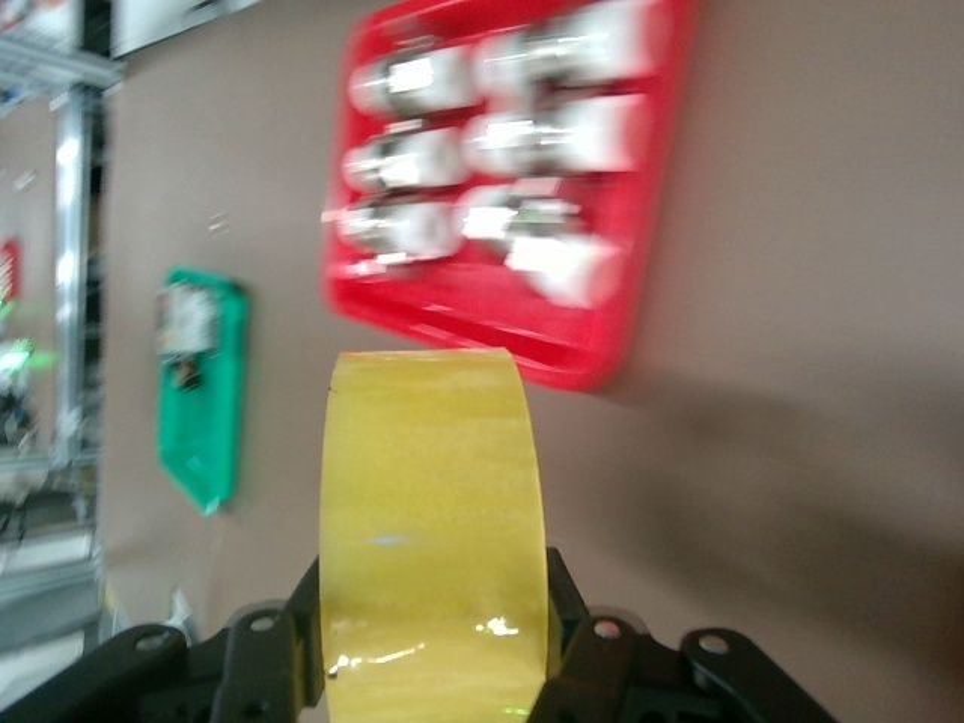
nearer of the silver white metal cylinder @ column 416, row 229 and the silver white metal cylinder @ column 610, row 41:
the silver white metal cylinder @ column 610, row 41
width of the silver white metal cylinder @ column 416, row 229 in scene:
4 centimetres
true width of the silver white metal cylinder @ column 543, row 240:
5 centimetres
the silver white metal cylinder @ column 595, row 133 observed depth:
32 centimetres
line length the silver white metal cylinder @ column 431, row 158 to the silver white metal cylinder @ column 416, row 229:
5 centimetres
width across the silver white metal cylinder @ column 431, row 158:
4 centimetres
